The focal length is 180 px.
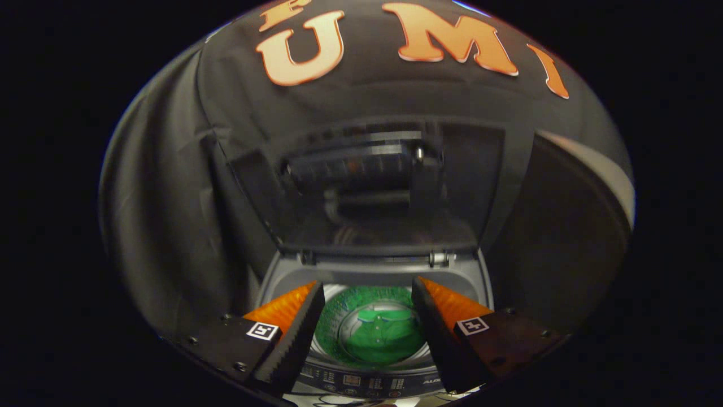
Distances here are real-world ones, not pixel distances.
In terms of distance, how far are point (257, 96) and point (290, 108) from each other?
0.165 m

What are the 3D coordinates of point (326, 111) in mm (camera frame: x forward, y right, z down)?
(482, -123, -349)

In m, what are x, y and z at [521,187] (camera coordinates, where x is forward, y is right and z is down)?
(0.513, 0.588, -0.102)

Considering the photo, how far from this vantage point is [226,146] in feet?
1.673

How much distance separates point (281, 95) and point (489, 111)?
0.655 metres

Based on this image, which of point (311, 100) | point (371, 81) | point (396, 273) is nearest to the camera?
point (396, 273)

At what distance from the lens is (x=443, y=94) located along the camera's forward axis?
38.0 cm

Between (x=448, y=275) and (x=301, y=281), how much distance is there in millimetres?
255

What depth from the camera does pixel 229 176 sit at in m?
0.575

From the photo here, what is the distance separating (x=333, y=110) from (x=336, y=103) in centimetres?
2.7

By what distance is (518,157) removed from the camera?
0.442 m

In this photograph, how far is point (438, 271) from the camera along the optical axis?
0.247 m

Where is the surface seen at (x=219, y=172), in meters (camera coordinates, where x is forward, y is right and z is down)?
(0.533, -0.568, -0.169)

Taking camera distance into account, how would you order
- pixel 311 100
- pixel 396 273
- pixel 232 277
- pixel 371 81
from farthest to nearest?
1. pixel 232 277
2. pixel 311 100
3. pixel 371 81
4. pixel 396 273

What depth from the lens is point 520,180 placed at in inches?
19.58

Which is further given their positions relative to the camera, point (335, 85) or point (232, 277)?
point (232, 277)

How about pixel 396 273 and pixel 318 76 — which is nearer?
pixel 396 273

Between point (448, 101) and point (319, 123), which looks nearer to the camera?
point (448, 101)

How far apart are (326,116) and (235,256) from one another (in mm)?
708

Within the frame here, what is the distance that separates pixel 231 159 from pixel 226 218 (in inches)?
10.88

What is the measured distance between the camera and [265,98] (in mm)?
455

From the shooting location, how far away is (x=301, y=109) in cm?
48.5

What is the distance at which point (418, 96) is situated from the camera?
402 mm
